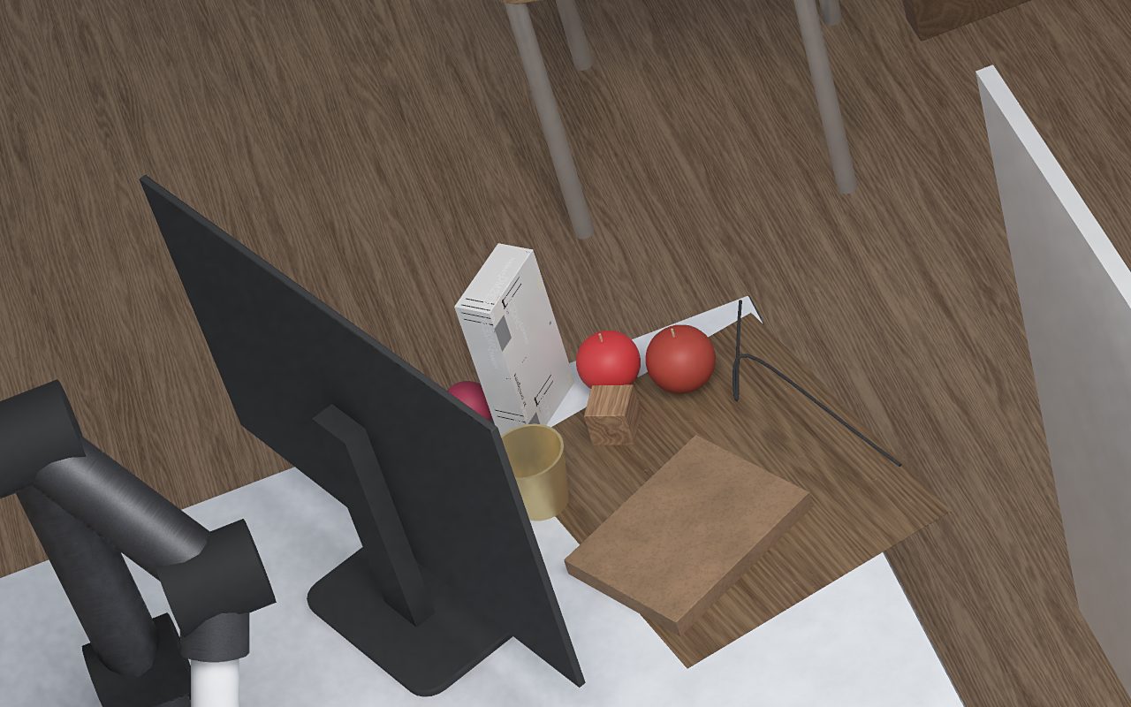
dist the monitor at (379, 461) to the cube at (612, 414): 1.1 ft
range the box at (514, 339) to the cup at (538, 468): 0.5 ft
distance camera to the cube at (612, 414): 12.0 ft
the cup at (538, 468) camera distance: 12.0 ft
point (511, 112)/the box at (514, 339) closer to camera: the box at (514, 339)
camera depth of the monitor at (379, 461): 11.2 ft
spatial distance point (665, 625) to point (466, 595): 0.7 ft
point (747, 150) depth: 16.6 ft
